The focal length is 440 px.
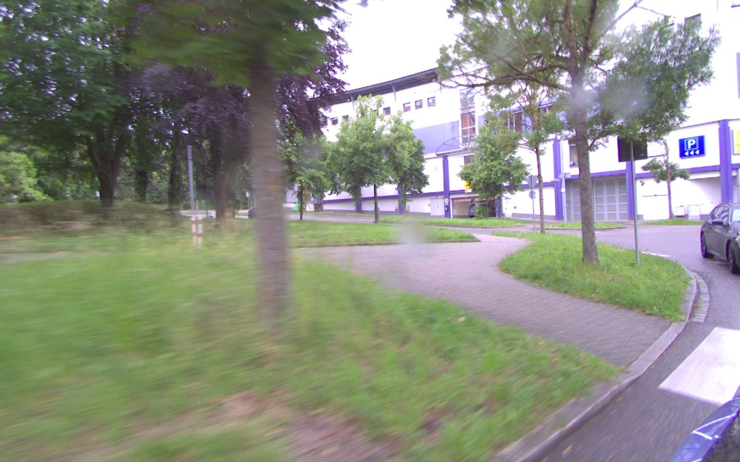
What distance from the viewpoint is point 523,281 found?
8.74 metres

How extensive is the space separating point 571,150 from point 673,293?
141ft

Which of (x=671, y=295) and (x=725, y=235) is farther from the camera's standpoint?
(x=725, y=235)

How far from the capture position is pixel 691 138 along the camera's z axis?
37765 mm

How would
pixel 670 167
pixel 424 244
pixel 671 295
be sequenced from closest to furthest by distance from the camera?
1. pixel 671 295
2. pixel 424 244
3. pixel 670 167

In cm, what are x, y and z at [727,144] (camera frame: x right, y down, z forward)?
(2820, -662, 3581)

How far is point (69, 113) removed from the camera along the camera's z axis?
1426 cm

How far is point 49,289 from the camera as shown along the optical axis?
13.3 feet

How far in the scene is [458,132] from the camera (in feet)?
182

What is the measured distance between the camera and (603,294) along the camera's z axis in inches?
302

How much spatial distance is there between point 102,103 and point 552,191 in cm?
4422

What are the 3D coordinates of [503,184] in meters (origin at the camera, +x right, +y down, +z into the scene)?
(13.15, -4.48, 44.18)

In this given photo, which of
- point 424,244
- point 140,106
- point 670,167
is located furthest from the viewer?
point 670,167

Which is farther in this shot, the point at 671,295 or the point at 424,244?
the point at 424,244

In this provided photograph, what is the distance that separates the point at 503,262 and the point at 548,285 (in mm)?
2336

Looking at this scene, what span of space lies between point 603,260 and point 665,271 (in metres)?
1.08

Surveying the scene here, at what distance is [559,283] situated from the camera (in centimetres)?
845

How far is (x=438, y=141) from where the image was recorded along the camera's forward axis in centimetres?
5744

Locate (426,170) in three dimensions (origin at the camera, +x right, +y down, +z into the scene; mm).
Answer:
(7605, -7760, 59113)

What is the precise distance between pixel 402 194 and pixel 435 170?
7325 millimetres

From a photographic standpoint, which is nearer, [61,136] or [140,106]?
[61,136]

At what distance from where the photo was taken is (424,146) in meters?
54.4

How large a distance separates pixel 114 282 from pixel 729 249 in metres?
12.9
